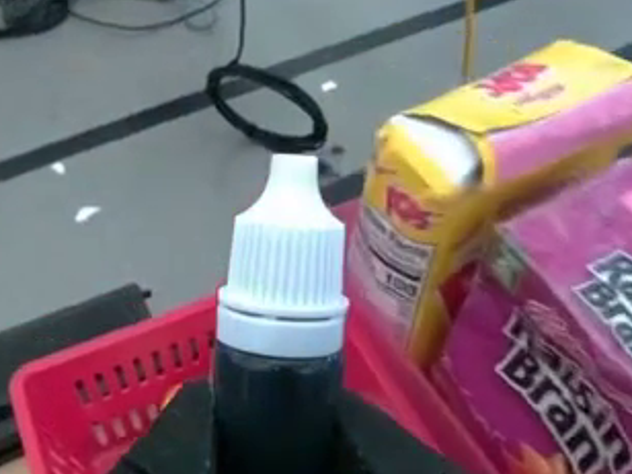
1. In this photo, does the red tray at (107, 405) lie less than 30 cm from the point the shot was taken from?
yep
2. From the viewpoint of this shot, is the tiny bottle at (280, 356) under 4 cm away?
nope
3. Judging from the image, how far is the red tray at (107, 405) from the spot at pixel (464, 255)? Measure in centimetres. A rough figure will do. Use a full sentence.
The distance of the red tray at (107, 405) from the spot at pixel (464, 255) is about 13 cm.
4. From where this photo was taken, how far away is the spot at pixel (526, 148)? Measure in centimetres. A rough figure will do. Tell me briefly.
The spot at pixel (526, 148) sits 18 cm from the camera.
